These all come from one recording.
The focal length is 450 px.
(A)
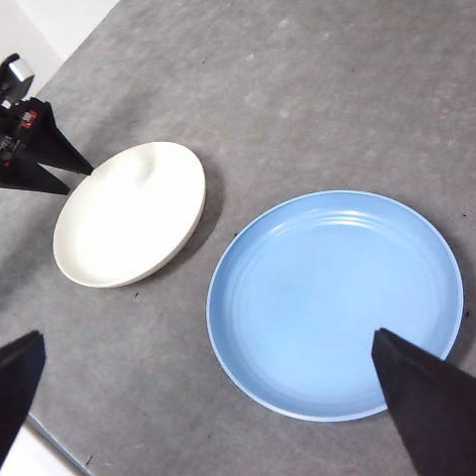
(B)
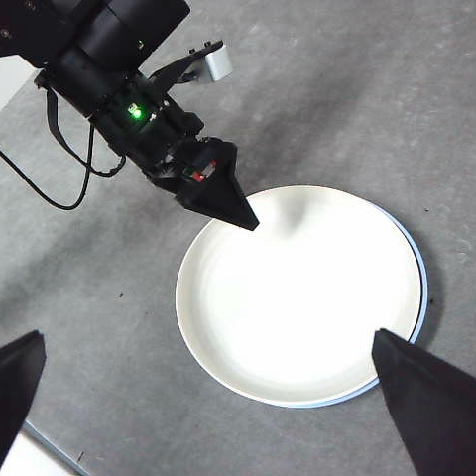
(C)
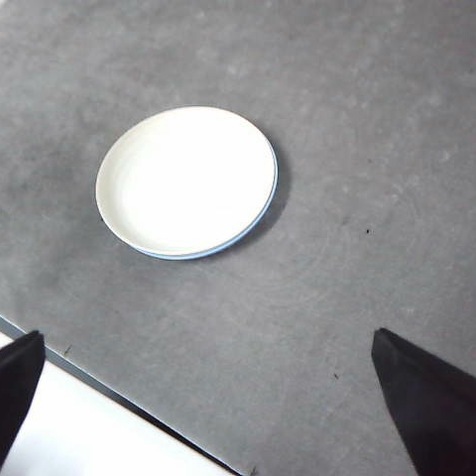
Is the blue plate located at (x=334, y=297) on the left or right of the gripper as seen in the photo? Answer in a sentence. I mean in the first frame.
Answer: Aligning the TCP with the blue plate located at (x=334, y=297) requires a shift to the right.
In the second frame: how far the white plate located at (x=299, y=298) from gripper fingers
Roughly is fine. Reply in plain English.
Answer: Distance from the fingertips to the white plate located at (x=299, y=298): 0.29 meters.
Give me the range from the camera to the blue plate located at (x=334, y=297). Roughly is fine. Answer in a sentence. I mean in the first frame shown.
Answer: The blue plate located at (x=334, y=297) is at a depth of 0.37 meters.
